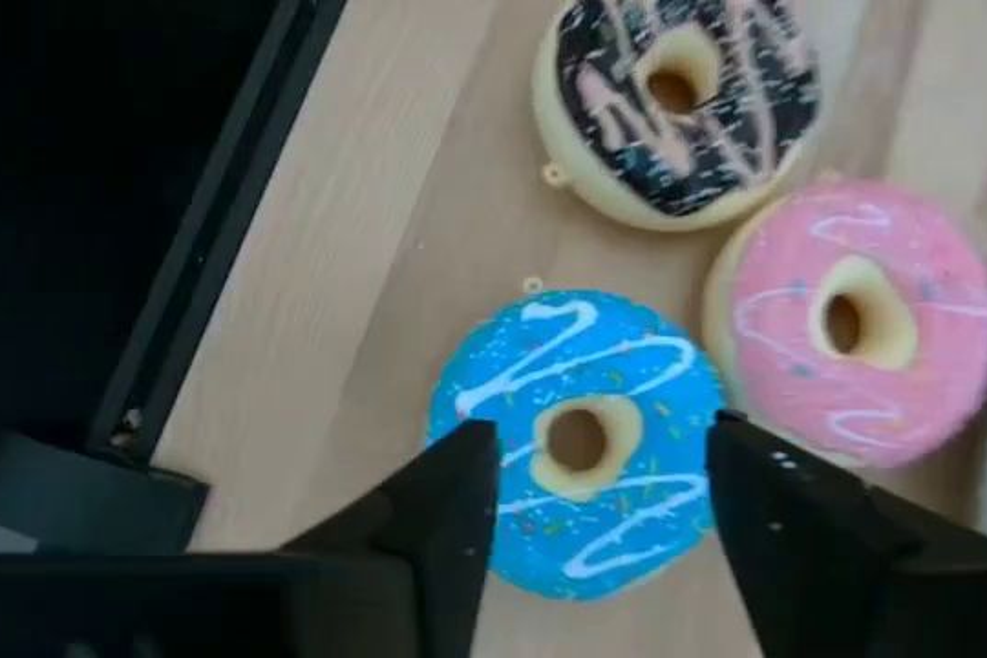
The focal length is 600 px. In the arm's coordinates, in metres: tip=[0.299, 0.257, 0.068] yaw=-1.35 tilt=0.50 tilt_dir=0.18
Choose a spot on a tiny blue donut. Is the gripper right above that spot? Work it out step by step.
Tiny blue donut: pixel (576, 350)
Spot straight below the gripper: (580, 426)
Gap right in the image: about -0.003 m
Gap up in the image: about 0.019 m
Image right, in the arm's axes = (cos(yaw), sin(yaw)) = (cos(-1.35), sin(-1.35)) = (0.219, -0.976)
Image up, in the arm's axes = (-sin(yaw), cos(yaw)) = (0.976, 0.219)
Move = gap right * image right + gap up * image up = -0.003 * (0.219, -0.976) + 0.019 * (0.976, 0.219) = (0.018, 0.007) m
Target = tip + move = (0.299, 0.257) + (0.018, 0.007) = (0.317, 0.264) m
Length of the move = sqrt(0.018^2 + 0.007^2) = 0.019 m
Lined up (within 0.02 m)? 0.019 < 0.02, so yes
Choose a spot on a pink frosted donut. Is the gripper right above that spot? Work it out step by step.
Pink frosted donut: pixel (854, 249)
Spot straight below the gripper: (580, 426)
Gap right in the image: about 0.072 m
Gap up in the image: about 0.047 m
Image right, in the arm's axes = (cos(yaw), sin(yaw)) = (cos(-1.35), sin(-1.35)) = (0.219, -0.976)
Image up, in the arm's axes = (-sin(yaw), cos(yaw)) = (0.976, 0.219)
Move = gap right * image right + gap up * image up = 0.072 * (0.219, -0.976) + 0.047 * (0.976, 0.219) = (0.062, -0.060) m
Target = tip + move = (0.299, 0.257) + (0.062, -0.060) = (0.361, 0.197) m
Length of the move = sqrt(0.062^2 + (-0.060)^2) = 0.086 m
Lined up (within 0.02 m)? 0.086 >= 0.02, so no
